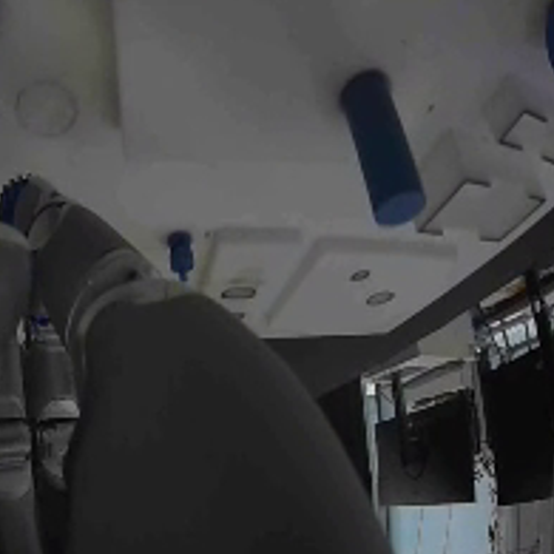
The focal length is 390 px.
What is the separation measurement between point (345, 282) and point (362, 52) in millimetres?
170

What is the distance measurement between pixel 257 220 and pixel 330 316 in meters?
0.151

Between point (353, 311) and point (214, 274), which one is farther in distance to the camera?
point (353, 311)

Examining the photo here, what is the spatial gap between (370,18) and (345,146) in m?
0.048

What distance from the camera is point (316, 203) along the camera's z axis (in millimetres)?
208

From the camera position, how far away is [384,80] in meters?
0.129

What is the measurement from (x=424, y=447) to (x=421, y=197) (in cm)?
175.1

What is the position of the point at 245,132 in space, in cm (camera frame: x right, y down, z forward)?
(-0.9, -4.1, 13.7)

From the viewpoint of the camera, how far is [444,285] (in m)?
0.327

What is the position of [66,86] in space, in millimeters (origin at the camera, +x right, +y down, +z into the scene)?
(-66, -55, 112)

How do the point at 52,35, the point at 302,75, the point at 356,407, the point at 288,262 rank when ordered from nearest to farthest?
the point at 52,35, the point at 302,75, the point at 288,262, the point at 356,407

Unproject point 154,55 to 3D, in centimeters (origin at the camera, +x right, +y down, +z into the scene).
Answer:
(-3.1, -5.2, 10.1)

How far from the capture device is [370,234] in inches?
9.65

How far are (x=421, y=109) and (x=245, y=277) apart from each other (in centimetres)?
12.9

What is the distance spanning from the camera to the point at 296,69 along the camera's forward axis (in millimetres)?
118

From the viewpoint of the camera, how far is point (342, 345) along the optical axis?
1.486ft

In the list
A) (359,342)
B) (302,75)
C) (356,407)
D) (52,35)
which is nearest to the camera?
(52,35)

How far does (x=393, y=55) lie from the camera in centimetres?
12.1

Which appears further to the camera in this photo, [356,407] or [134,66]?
[356,407]

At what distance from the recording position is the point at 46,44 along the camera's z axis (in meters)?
0.097

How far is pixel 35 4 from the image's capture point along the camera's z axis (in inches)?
3.37
